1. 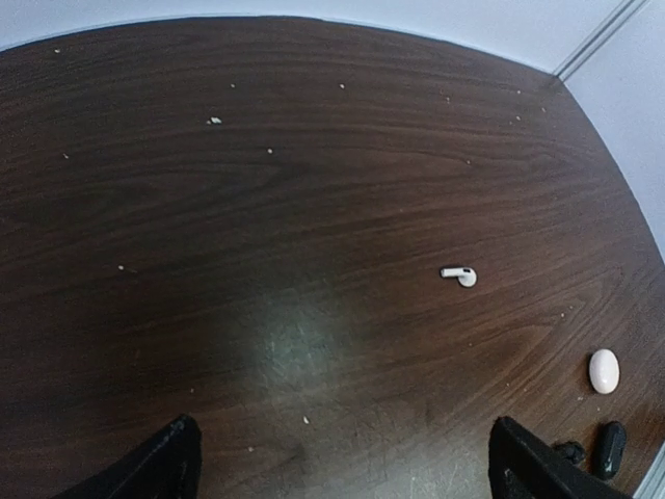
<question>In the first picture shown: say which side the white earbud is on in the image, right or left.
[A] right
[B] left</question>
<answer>[A]</answer>
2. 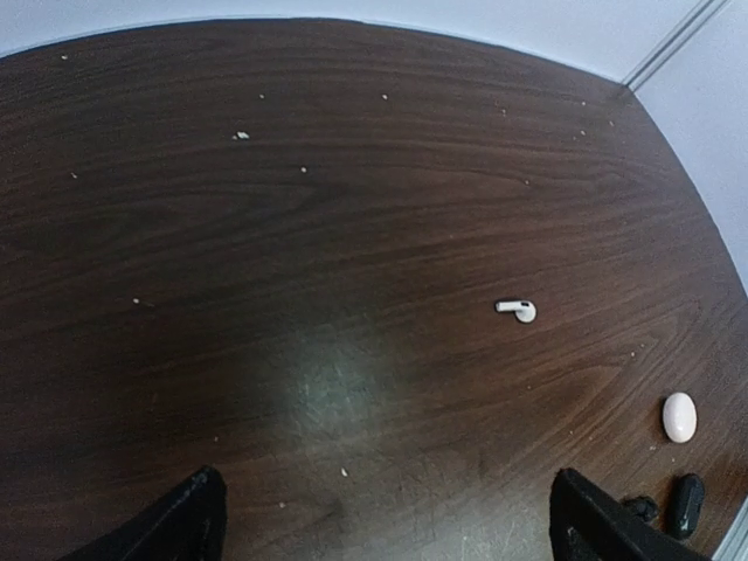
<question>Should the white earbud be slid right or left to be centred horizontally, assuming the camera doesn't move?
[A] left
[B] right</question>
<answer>[A]</answer>
